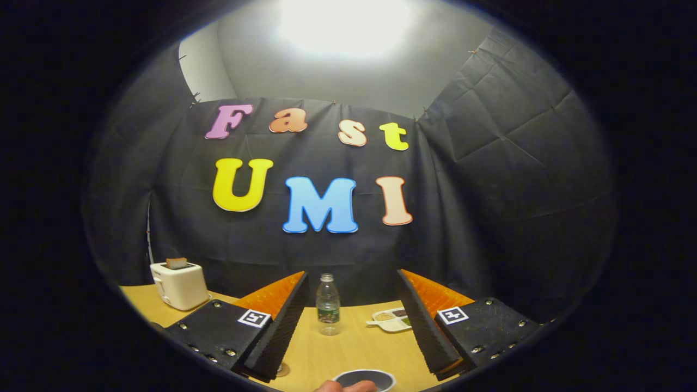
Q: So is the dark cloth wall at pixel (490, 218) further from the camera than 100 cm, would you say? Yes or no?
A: no
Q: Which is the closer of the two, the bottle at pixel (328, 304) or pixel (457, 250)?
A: The bottle at pixel (328, 304), it seems.
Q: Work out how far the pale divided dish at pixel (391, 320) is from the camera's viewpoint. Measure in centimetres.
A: Roughly 40.0 cm from the viewpoint.
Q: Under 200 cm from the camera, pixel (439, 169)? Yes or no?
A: yes
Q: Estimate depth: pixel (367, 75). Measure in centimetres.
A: 111.8 cm or so.
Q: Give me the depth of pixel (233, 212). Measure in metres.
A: I'd estimate 0.666 m.
